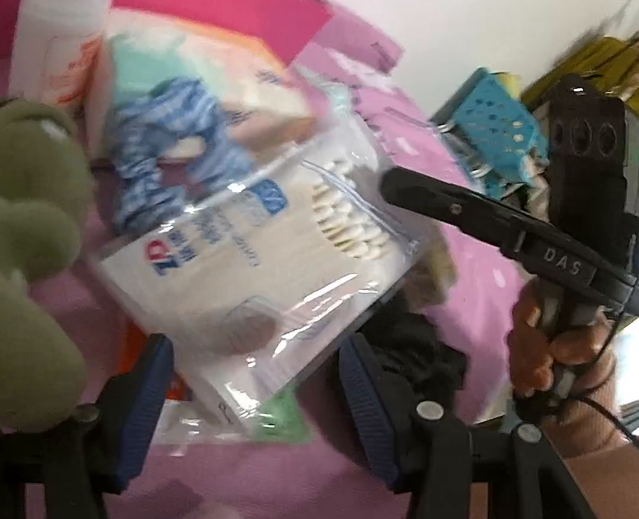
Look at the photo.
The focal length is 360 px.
Measured from the camera, the farther of the black cloth near (417,353) and the white pump bottle near (62,11) is the black cloth.
Measured from the camera, the farther of the spot at (555,233) and the spot at (279,116) is the spot at (279,116).
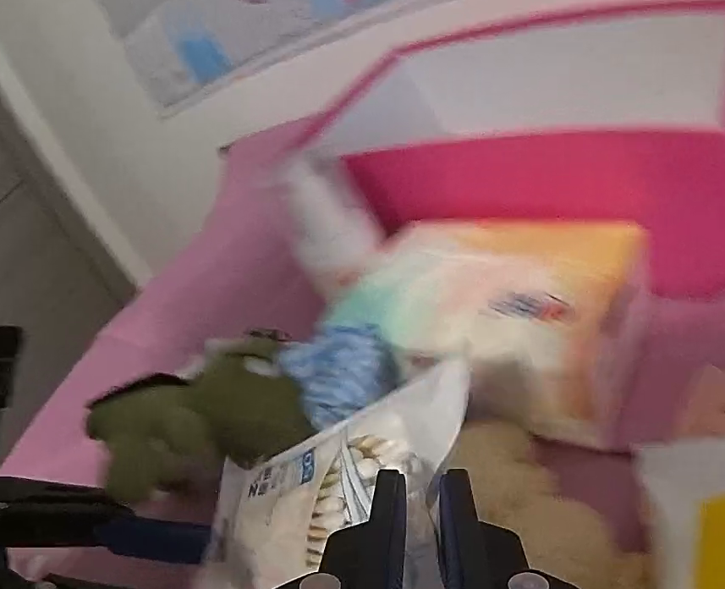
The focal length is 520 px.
Measured from the camera, the farther of the cream plush bear near (554,508) and the spot at (114,567) is the spot at (114,567).
Measured from the camera, the farther of the spot at (310,145) and the tissue pack near (503,313) is the spot at (310,145).
